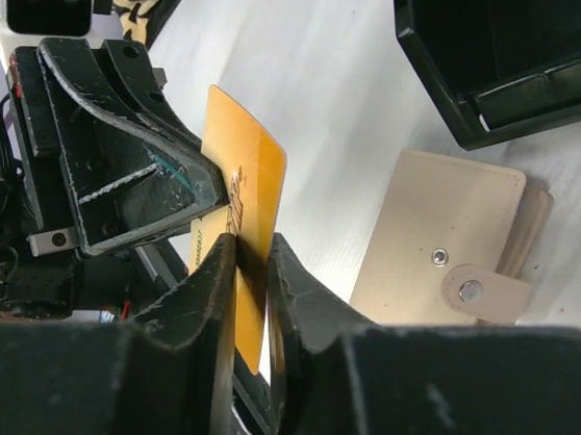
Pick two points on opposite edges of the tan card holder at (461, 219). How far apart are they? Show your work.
Real size: about 7.6 cm
Edge pixels: (375, 228), (522, 265)
Size in the image = sqrt((522 - 375)^2 + (265 - 228)^2) = 152 px
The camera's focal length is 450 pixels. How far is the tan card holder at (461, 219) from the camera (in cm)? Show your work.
Distance from the camera = focal length * real size / size in the image = 450 * 7.6 / 152 = 22.5 cm
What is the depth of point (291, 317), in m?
0.08
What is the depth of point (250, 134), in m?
0.13
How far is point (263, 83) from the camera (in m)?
0.40
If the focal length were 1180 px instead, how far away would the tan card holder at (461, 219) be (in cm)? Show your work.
Distance from the camera = focal length * real size / size in the image = 1180 * 7.6 / 152 = 59.0 cm
